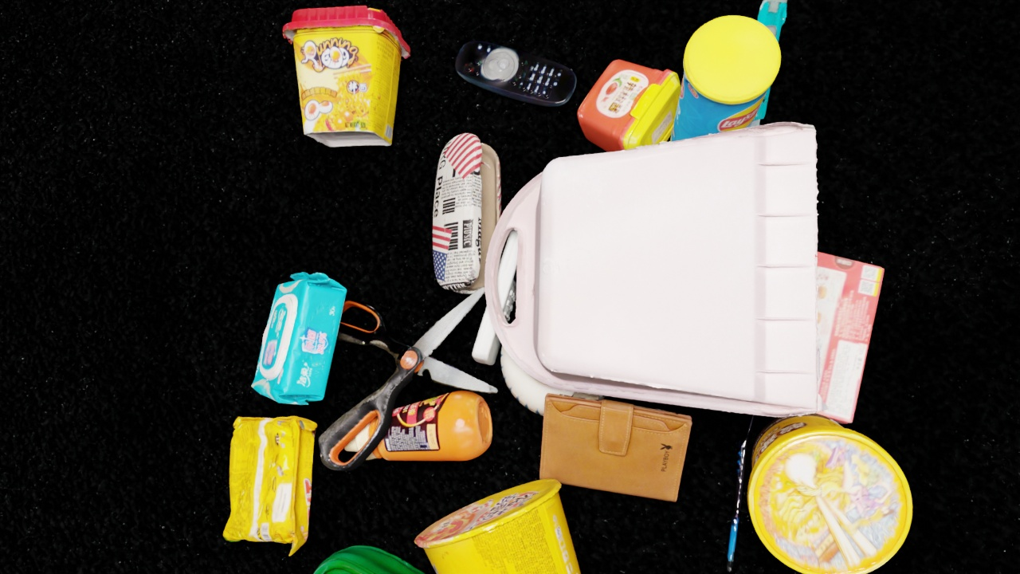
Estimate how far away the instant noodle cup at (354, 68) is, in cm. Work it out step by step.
Edge pixels: (346, 6), (346, 147)
True size: about 15.0 cm
Apparent size = 147 - 6 = 141 px
Focal length: about 730 px
Depth = focal length * true size / apparent size = 730 * 15.0 / 141 = 77.7 cm
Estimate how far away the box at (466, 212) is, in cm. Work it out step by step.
Edge pixels: (469, 132), (461, 292)
True size: about 16.2 cm
Apparent size = sqrt((469 - 461)^2 + (292 - 132)^2) = 160 px
Depth = focal length * true size / apparent size = 730 * 16.2 / 160 = 73.9 cm
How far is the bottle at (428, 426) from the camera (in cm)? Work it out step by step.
Edge pixels: (351, 440), (492, 440)
True size: about 13.7 cm
Apparent size = 492 - 351 = 141 px
Depth = focal length * true size / apparent size = 730 * 13.7 / 141 = 70.9 cm
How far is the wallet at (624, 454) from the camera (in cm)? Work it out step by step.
Edge pixels: (542, 435), (685, 458)
True size: about 13.4 cm
Apparent size = sqrt((685 - 542)^2 + (458 - 435)^2) = 145 px
Depth = focal length * true size / apparent size = 730 * 13.4 / 145 = 67.5 cm
